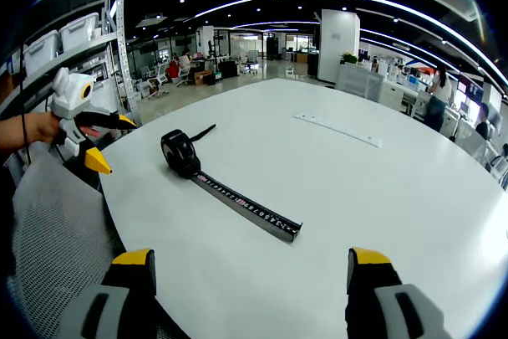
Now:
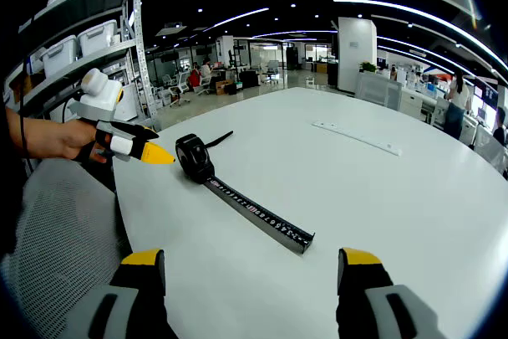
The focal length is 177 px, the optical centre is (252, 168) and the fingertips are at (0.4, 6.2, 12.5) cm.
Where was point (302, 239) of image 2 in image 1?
[291, 229]
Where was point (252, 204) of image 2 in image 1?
[240, 197]
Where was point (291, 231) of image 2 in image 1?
[279, 221]
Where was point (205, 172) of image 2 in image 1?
[191, 167]
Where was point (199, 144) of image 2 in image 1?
[185, 139]
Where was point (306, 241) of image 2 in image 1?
[294, 230]
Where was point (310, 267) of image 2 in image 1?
[299, 255]
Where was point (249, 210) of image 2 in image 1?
[238, 203]
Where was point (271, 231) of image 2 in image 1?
[261, 222]
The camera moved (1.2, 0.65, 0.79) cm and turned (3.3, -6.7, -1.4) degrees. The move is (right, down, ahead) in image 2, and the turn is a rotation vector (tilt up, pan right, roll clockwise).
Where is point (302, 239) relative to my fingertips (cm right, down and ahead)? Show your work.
Same point in image 1: (291, 229)
Lens distortion: too large to triangulate
Depth by eye ≈ 20.5 cm
Right of the camera ≈ 6.4 cm
Down from the camera ≈ 9.0 cm
Offset = (right, down, depth) - fingertips = (6.4, 9.0, 20.5) - (0.4, 6.2, 12.5) = (6.0, 2.8, 8.0) cm
Between the fingers? no
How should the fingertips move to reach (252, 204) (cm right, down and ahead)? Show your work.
Same point in image 1: (240, 197)
Lens distortion: small
Corrected for the turn = (240, 197) rotated by (-3.3, 6.7, 1.4) degrees = (260, 207)
Disparity in x = 260 - 252 = 8 px, too small to triangulate
Depth by eye ≈ 27.1 cm
Right of the camera = (x - centre x) · depth / focal length = (252 - 252) · 27.1 / 177 = 0.0 cm
Down from the camera = (y - centre y) · depth / focal length = (204 - 168) · 27.1 / 177 = 5.5 cm
Offset = (right, down, depth) - fingertips = (0.0, 5.5, 27.1) - (0.4, 6.2, 12.5) = (-0.4, -0.7, 14.6) cm
Between the fingers? no
